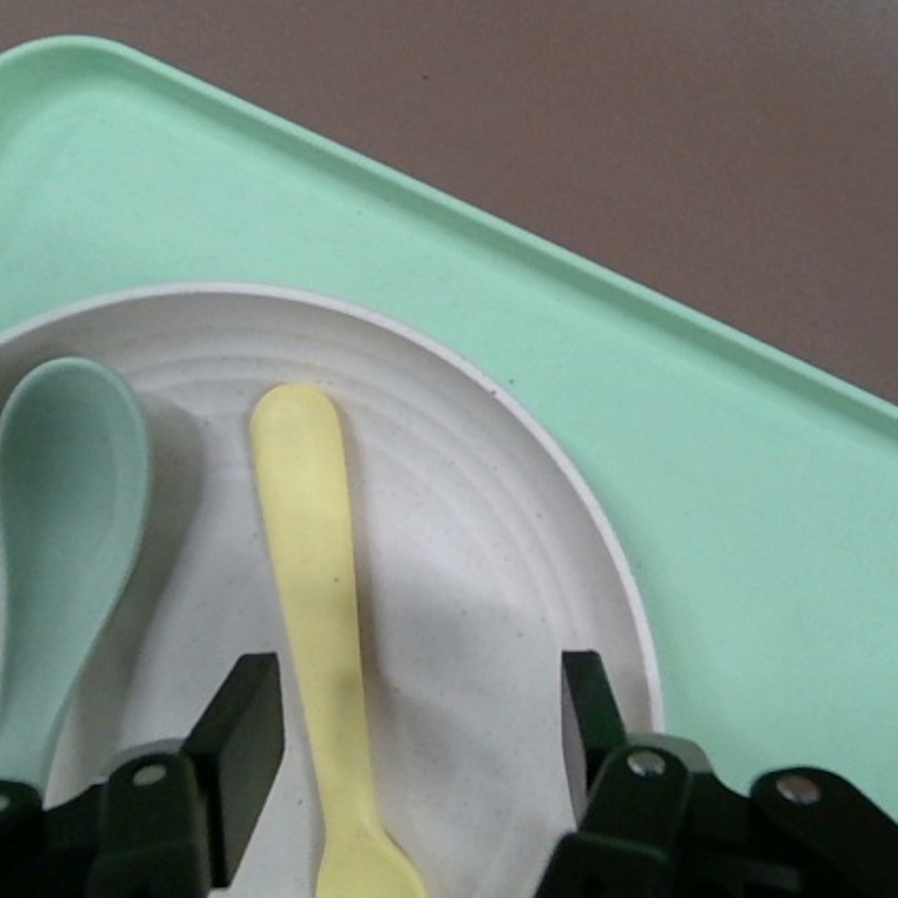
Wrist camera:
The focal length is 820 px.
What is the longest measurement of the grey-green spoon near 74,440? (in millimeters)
76 mm
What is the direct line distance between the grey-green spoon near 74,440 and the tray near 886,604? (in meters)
0.198 m
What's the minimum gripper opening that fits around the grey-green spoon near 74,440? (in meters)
0.027 m
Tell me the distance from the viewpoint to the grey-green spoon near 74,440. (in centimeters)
18.0 cm
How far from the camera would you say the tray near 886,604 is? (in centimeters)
20.2 cm
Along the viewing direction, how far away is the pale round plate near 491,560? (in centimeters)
19.6 cm
